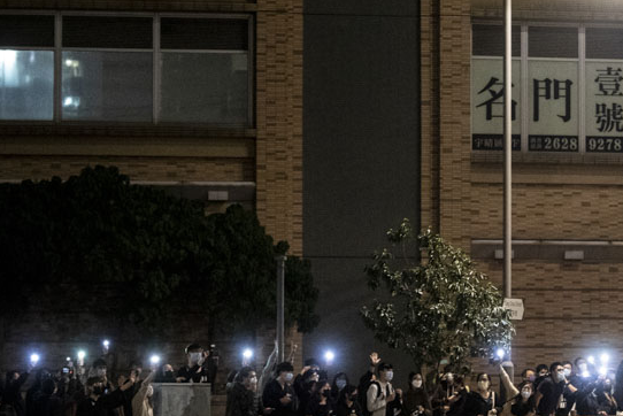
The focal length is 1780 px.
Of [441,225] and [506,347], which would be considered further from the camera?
[441,225]

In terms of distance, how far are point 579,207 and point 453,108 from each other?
3.64 meters

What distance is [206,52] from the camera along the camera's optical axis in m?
38.6

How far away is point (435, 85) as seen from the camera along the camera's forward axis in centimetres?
3858

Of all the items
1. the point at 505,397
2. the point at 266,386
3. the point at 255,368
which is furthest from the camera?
the point at 255,368

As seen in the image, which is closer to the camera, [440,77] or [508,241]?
[508,241]

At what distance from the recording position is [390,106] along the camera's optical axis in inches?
1518

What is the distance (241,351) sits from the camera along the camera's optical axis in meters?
36.4

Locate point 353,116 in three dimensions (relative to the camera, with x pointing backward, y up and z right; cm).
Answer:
(-3855, 198, 91)

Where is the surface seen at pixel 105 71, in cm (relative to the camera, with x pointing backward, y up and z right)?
(-3851, 294, -444)

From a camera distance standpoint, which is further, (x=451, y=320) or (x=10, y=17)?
(x=10, y=17)

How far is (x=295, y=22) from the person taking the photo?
38.4 metres

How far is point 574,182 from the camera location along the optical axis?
129ft

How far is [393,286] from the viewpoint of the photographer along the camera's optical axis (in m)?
32.5

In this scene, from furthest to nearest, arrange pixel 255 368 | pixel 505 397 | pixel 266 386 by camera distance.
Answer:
pixel 255 368
pixel 505 397
pixel 266 386

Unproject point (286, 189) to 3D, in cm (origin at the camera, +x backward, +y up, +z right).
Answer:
(-3812, 41, -53)

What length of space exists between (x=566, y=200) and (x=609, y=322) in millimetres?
2860

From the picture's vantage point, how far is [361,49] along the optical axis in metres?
38.6

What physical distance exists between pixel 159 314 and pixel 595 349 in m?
10.2

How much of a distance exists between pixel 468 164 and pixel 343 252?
3371mm

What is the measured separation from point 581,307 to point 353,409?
16910mm

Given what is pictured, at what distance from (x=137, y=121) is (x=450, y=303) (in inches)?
389

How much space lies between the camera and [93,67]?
38455 millimetres
